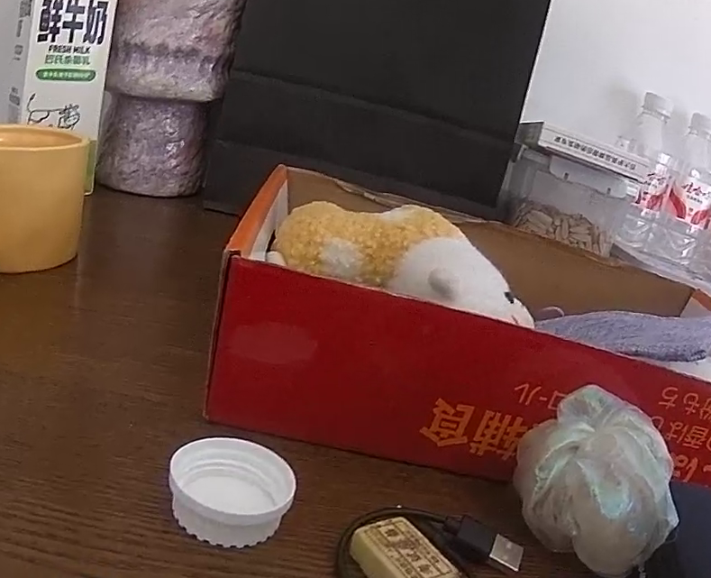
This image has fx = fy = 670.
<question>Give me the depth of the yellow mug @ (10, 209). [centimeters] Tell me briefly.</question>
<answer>Measured from the camera, the yellow mug @ (10, 209) is 34.8 centimeters away.</answer>
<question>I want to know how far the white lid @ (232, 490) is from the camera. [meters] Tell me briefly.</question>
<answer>The white lid @ (232, 490) lies at roughly 0.203 meters from the camera.</answer>
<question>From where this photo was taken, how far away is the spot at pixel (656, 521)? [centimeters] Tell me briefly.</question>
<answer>The spot at pixel (656, 521) has a depth from the camera of 20.7 centimeters.</answer>
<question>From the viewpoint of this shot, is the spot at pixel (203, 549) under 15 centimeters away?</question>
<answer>No</answer>
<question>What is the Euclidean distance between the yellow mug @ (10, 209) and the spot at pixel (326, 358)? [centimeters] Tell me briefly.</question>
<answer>The straight-line distance between the yellow mug @ (10, 209) and the spot at pixel (326, 358) is 22.1 centimeters.</answer>
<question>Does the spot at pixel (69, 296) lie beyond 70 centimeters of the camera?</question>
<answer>No</answer>
